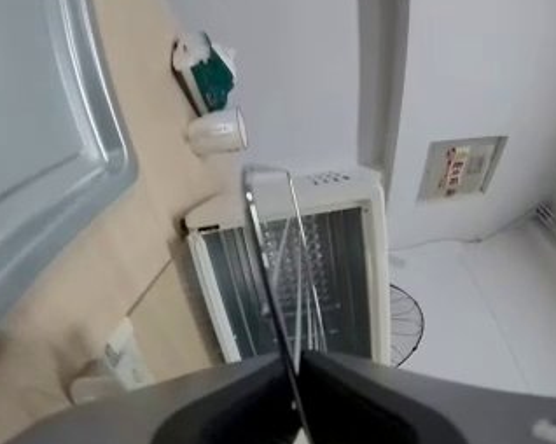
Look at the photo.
[request] What depth would a depth sensor at the camera report for point (464,221)?
(A) 165 centimeters
(B) 325 centimeters
(C) 83 centimeters
[reply] A
[request] Would you say point (118,76) sits under 40 centimeters away from the camera?
(A) Yes
(B) No
[reply] A
[request] What distance separates point (429,98) from point (97,228)?
(A) 130 centimeters
(B) 390 centimeters
(C) 225 centimeters
[reply] A
[request] Under 240 centimeters from the camera, point (306,145)?
(A) No
(B) Yes
[reply] B
[request] Which is the far one, point (97,228) or point (193,69)?
(A) point (97,228)
(B) point (193,69)
[reply] B
